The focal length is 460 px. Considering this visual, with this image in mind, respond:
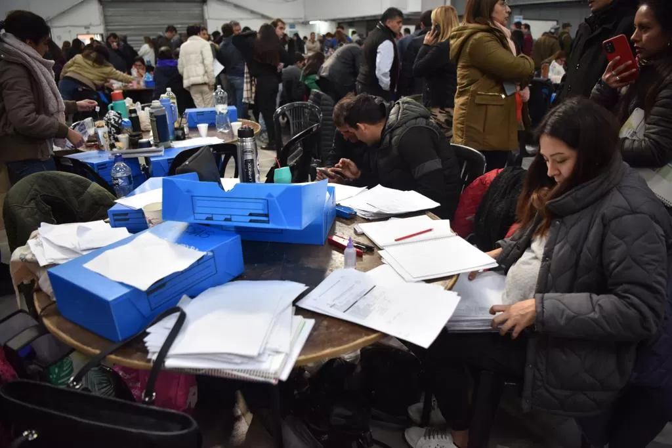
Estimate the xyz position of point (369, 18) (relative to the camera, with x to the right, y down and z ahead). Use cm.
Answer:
(95, -577, 1298)

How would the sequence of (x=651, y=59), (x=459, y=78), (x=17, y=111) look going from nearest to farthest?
(x=651, y=59), (x=17, y=111), (x=459, y=78)

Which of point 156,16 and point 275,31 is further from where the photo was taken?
point 156,16

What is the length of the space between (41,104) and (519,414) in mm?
3029

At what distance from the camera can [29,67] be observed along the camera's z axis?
8.55 ft

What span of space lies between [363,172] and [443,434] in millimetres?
1414

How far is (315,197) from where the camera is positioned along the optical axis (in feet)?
4.76

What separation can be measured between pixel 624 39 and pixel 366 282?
167 cm

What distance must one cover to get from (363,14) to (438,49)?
1037 cm

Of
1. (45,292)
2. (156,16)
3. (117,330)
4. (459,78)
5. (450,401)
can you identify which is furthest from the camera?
(156,16)

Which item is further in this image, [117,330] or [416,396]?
[416,396]

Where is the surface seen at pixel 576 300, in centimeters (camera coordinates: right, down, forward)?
(66, 21, 127)

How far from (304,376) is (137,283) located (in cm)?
109

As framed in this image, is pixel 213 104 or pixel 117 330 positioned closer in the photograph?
pixel 117 330

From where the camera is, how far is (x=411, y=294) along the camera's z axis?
1.30 meters

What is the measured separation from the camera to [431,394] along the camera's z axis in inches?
71.9

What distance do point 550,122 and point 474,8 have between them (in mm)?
1834

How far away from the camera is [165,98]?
11.9 feet

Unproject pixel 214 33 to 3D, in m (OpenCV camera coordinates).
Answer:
(-2.35, -3.69, 8.98)

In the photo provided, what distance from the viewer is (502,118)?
304 centimetres

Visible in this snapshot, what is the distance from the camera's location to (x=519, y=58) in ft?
9.50

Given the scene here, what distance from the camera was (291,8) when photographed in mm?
15539

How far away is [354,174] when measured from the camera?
2.56 metres
